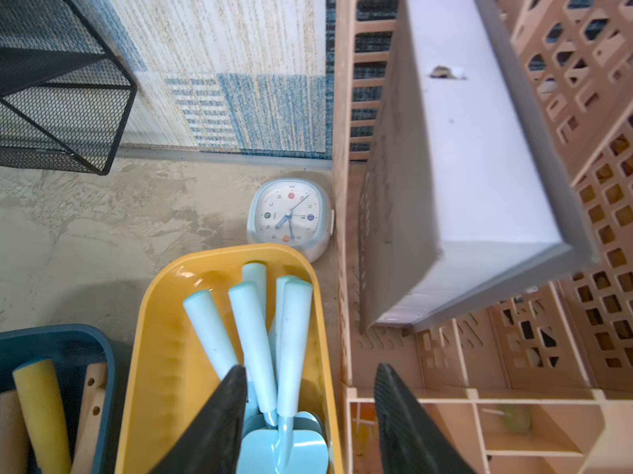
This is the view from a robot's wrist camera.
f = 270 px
Horizontal move in the image needed to bring the small round-cornered clock at column 289, row 213 to the yellow plastic box at column 173, row 382: left.
For the pale blue plastic toy shovel at column 284, row 450 to line up with the gripper, a person would need to move it in this view to the right.
The way the small round-cornered clock at column 289, row 213 must go, vertically in the frame, to land at the yellow plastic box at column 173, row 382 is down.
best vertical move in the frame to get away from the pale blue plastic toy shovel at column 284, row 450: up
